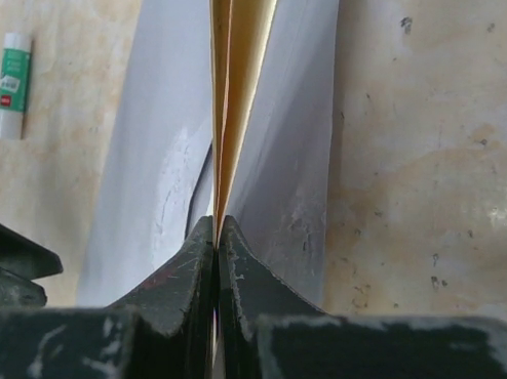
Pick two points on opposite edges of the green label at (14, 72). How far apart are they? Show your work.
Real span ≈ 4.6 cm
Edges: (10, 109), (17, 50)
Apparent span = √((17 - 10)² + (109 - 50)²) = 59 px
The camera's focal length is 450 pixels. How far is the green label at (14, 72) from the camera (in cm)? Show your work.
Distance = focal length · real span / apparent span = 450 · 4.6 / 59 = 35.1 cm
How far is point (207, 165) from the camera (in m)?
0.207
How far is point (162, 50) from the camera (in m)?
0.234
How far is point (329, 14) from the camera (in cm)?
16.6
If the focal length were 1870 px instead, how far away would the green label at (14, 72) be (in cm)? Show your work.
Distance = focal length · real span / apparent span = 1870 · 4.6 / 59 = 145.8 cm
